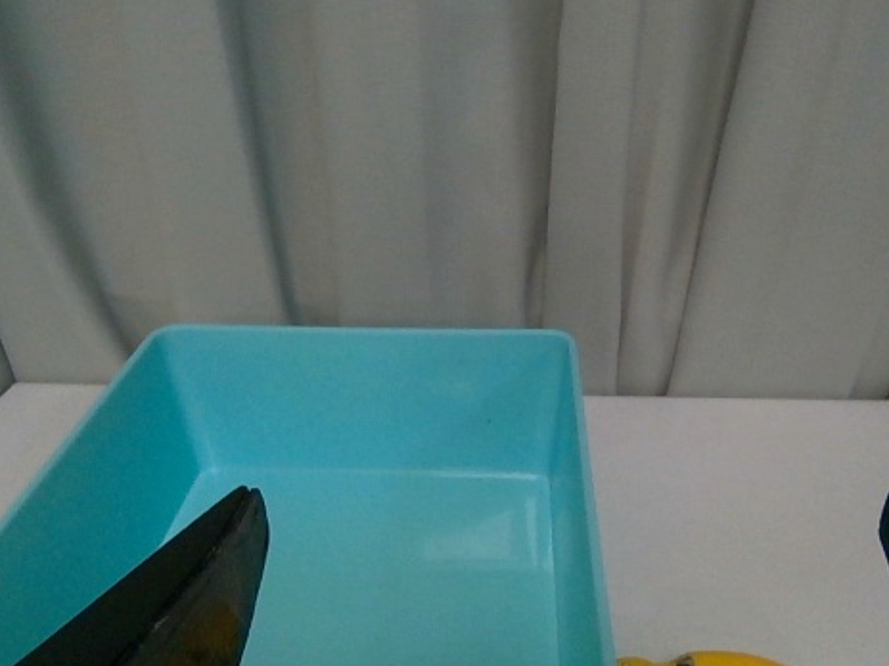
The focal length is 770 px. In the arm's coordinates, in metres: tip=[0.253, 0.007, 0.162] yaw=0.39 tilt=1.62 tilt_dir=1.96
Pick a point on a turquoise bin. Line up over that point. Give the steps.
Turquoise bin: pixel (581, 439)
Where the gripper would land: below the image
Offset right in the image ≈ 0.034 m
Offset up in the image ≈ 0.207 m
Image right, in the arm's axes = (cos(yaw), sin(yaw)) = (cos(0.39), sin(0.39)) = (0.925, 0.380)
Image up, in the arm's axes = (-sin(yaw), cos(yaw)) = (-0.380, 0.925)
Move = offset right · image right + offset up · image up = 0.034 · (0.925, 0.380) + 0.207 · (-0.380, 0.925) = (-0.047, 0.204) m
Target = tip + move = (0.253, 0.007) + (-0.047, 0.204) = (0.206, 0.211) m
Distance to move = √((-0.047)² + 0.204²) = 0.209 m
Lined up before the move (within 0.02 m)? 0.209 ≥ 0.02, so no
